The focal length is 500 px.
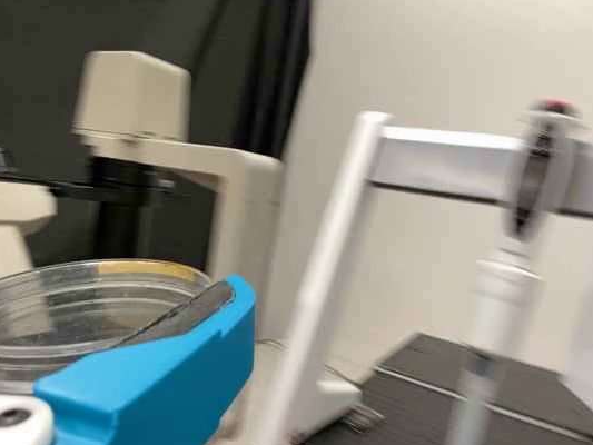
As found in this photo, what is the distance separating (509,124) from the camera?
103.6cm

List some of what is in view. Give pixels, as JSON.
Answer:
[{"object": "dish", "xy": [66, 313]}]

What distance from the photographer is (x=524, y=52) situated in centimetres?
102.8

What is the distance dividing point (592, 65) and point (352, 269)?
2.750 ft

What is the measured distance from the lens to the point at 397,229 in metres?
1.079

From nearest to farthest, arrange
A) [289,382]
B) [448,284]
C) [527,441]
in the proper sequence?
[289,382] → [527,441] → [448,284]

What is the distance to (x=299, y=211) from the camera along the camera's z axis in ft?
4.112

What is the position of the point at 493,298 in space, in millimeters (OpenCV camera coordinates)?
(121, 47, 307)

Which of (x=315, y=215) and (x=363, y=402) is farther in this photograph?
(x=315, y=215)

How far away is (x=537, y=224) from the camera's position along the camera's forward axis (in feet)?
1.007

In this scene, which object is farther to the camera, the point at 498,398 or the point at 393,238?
the point at 393,238

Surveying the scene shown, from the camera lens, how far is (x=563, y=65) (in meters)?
0.994

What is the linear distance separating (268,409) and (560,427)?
35.8cm

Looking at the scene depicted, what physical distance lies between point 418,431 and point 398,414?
32mm

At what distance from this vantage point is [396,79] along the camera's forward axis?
1.156m

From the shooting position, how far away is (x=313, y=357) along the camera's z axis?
1.265ft

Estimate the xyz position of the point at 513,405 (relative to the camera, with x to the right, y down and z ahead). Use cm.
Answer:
(25.5, 21.5, 58.7)

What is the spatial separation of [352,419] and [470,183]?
237 mm
